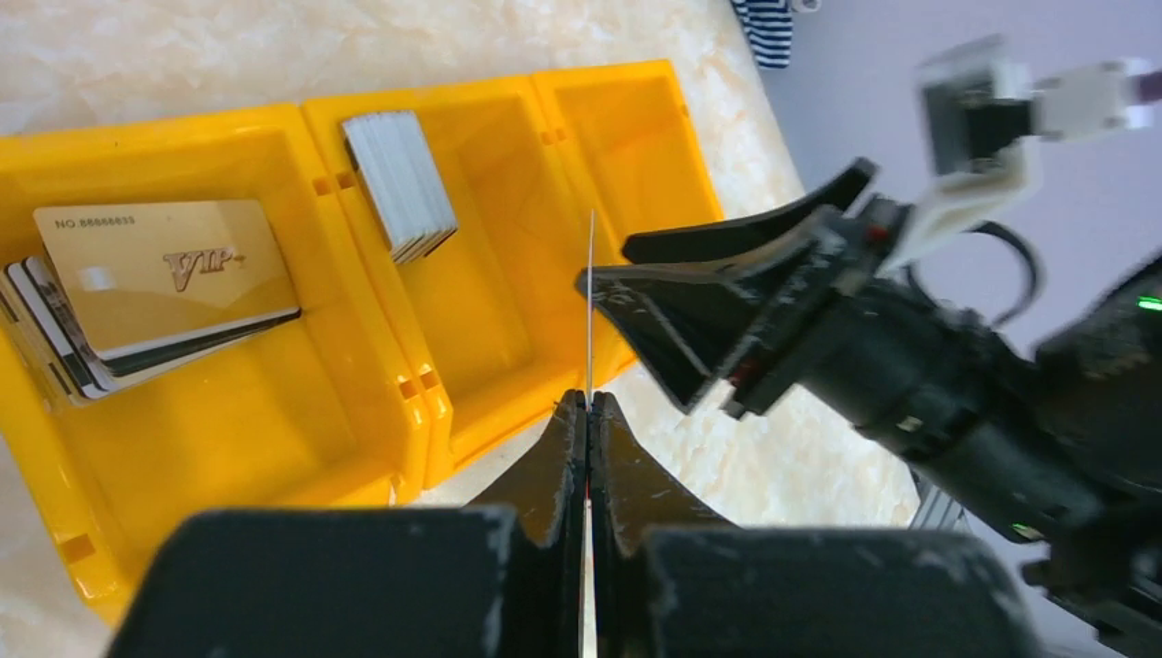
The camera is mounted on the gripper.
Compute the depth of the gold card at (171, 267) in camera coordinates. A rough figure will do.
23 centimetres

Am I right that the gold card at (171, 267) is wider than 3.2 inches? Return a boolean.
False

